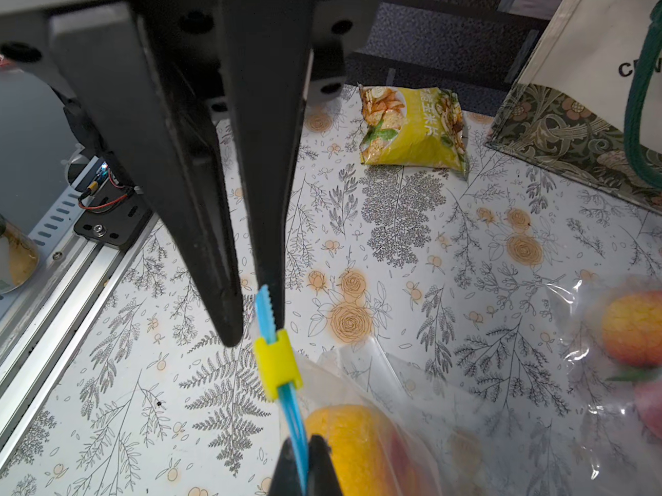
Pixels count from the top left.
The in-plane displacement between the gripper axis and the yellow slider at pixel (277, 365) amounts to 0.6 cm to the left and 2.5 cm up.
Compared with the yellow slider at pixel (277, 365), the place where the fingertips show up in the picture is lower.
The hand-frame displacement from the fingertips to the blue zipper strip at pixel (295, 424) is 0.2 cm to the left, 1.4 cm up and 0.2 cm back.
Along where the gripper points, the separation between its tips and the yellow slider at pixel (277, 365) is 0.6 cm.
